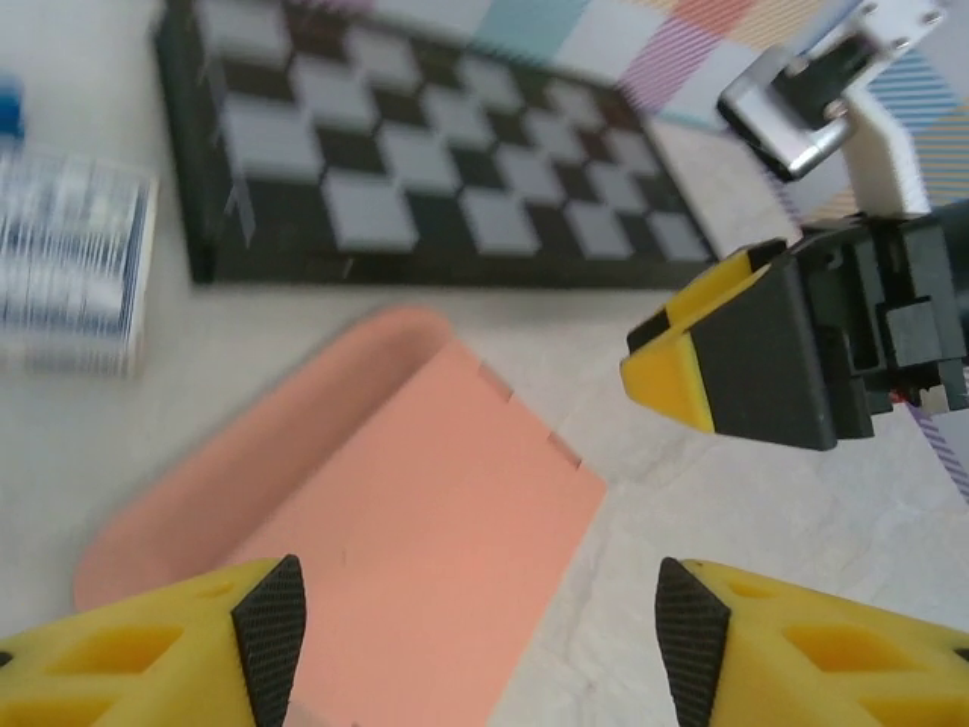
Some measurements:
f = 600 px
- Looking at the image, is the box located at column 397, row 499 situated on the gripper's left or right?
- left
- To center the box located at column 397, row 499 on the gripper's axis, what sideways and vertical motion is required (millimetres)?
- 30 mm left and 70 mm down
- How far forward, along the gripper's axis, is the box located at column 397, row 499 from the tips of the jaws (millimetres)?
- 110 mm
